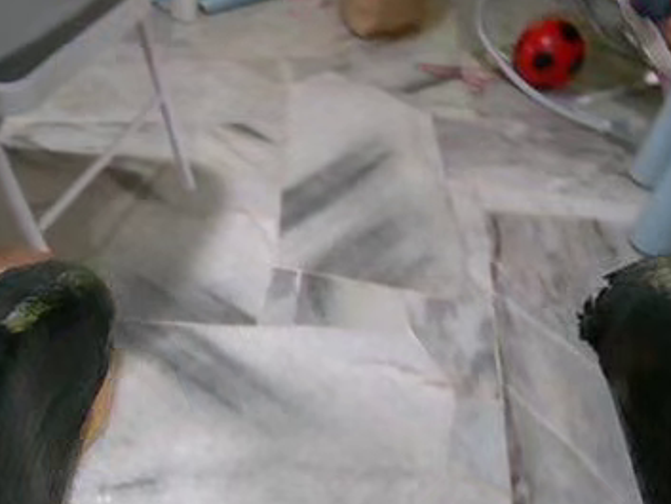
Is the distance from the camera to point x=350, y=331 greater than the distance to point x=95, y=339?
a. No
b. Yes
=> b. Yes
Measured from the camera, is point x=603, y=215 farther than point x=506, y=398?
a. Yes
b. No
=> a. Yes
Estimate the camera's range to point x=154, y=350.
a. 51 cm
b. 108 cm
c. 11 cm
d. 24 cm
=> b. 108 cm
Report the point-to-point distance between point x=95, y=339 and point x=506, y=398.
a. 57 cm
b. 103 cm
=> b. 103 cm
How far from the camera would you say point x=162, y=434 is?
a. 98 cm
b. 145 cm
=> a. 98 cm
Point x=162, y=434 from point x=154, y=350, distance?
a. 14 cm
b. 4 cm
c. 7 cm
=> a. 14 cm
